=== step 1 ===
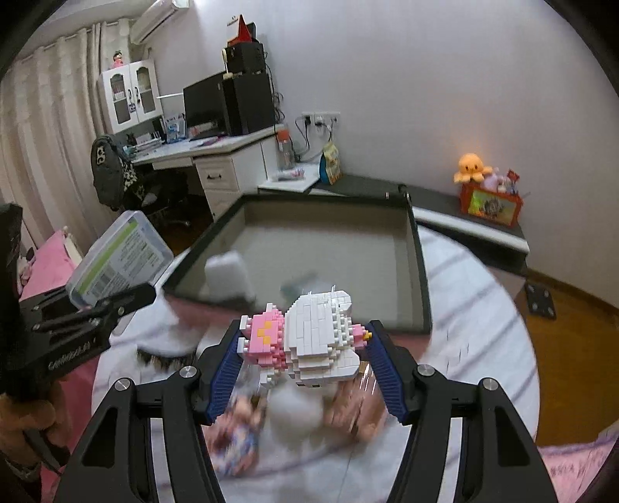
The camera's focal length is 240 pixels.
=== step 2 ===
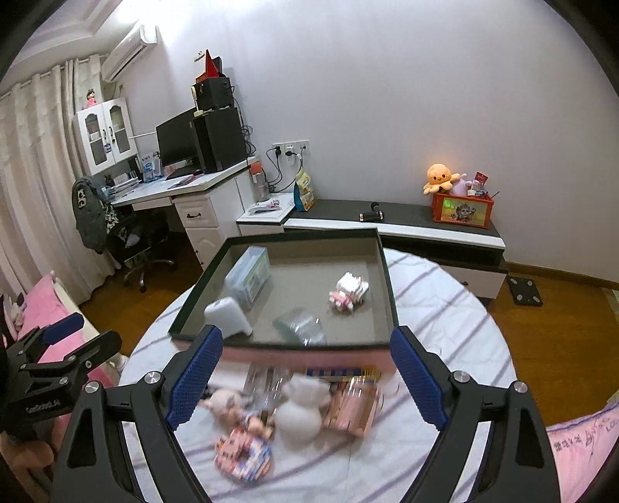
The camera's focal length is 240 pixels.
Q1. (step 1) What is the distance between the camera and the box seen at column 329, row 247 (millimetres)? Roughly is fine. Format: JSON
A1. {"estimate_mm": 341}

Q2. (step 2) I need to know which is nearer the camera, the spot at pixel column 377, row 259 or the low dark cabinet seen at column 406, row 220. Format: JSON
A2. {"estimate": "spot at pixel column 377, row 259"}

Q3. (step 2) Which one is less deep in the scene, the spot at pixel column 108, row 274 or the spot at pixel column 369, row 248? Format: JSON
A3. {"estimate": "spot at pixel column 369, row 248"}

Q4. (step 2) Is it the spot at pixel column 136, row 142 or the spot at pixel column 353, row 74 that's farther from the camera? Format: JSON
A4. {"estimate": "spot at pixel column 136, row 142"}

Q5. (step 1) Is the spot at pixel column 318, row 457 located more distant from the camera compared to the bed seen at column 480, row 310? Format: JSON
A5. {"estimate": false}

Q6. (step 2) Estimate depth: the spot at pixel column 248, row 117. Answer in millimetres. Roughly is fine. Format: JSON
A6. {"estimate_mm": 1300}

